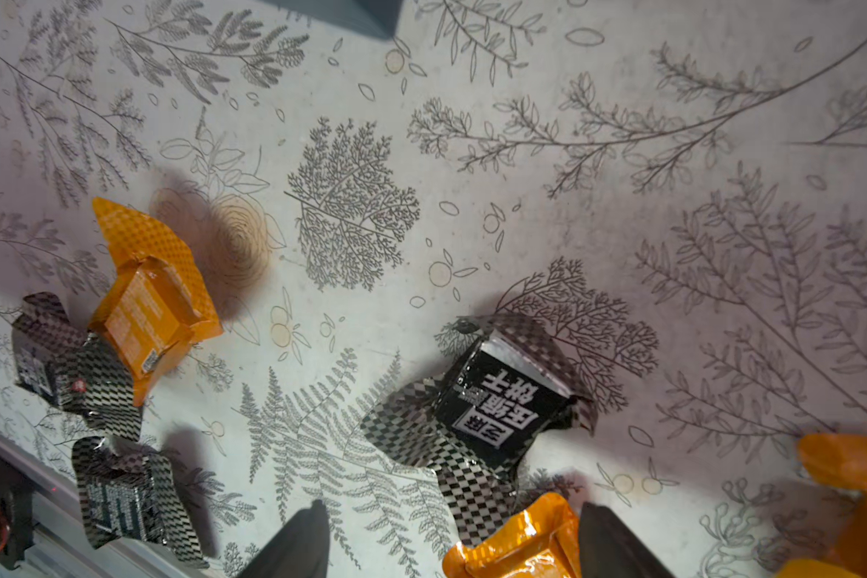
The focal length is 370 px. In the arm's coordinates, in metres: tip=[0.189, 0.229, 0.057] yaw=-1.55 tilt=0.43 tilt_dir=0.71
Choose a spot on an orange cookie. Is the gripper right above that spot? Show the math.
Orange cookie: pixel (529, 576)
Where the gripper would land: (479, 465)
Offset right in the picture ≈ 0.018 m
Offset up in the picture ≈ -0.034 m
Picture right, in the arm's axes = (cos(yaw), sin(yaw)) = (cos(-1.55), sin(-1.55)) = (0.021, -1.000)
Picture up, in the arm's axes = (-sin(yaw), cos(yaw)) = (1.000, 0.021)
Move = offset right × picture right + offset up × picture up = 0.018 × (0.021, -1.000) + (-0.034) × (1.000, 0.021) = (-0.034, -0.019) m
Goal = tip + move = (0.189, 0.229) + (-0.034, -0.019) = (0.155, 0.210) m
Length of the move = √((-0.034)² + (-0.019)²) = 0.039 m
Lined up (within 0.02 m)? 0.039 ≥ 0.02, so no
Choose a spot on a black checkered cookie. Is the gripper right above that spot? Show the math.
Black checkered cookie: pixel (500, 410)
Where the gripper would land: (479, 465)
Offset right in the picture ≈ 0.007 m
Offset up in the picture ≈ 0.022 m
Picture right, in the arm's axes = (cos(yaw), sin(yaw)) = (cos(-1.55), sin(-1.55)) = (0.021, -1.000)
Picture up, in the arm's axes = (-sin(yaw), cos(yaw)) = (1.000, 0.021)
Move = offset right × picture right + offset up × picture up = 0.007 × (0.021, -1.000) + 0.022 × (1.000, 0.021) = (0.022, -0.007) m
Goal = tip + move = (0.189, 0.229) + (0.022, -0.007) = (0.211, 0.222) m
Length of the move = √(0.022² + (-0.007)²) = 0.023 m
Lined up (within 0.02 m)? 0.023 ≥ 0.02, so no
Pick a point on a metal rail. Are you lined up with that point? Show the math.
Metal rail: pixel (67, 570)
Where the gripper would land: (479, 465)
Offset right in the picture ≈ -0.295 m
Offset up in the picture ≈ -0.133 m
Picture right, in the arm's axes = (cos(yaw), sin(yaw)) = (cos(-1.55), sin(-1.55)) = (0.021, -1.000)
Picture up, in the arm's axes = (-sin(yaw), cos(yaw)) = (1.000, 0.021)
Move = offset right × picture right + offset up × picture up = -0.295 × (0.021, -1.000) + (-0.133) × (1.000, 0.021) = (-0.139, 0.292) m
Goal = tip + move = (0.189, 0.229) + (-0.139, 0.292) = (0.050, 0.521) m
Length of the move = √((-0.139)² + 0.292²) = 0.323 m
Lined up (within 0.02 m)? 0.323 ≥ 0.02, so no
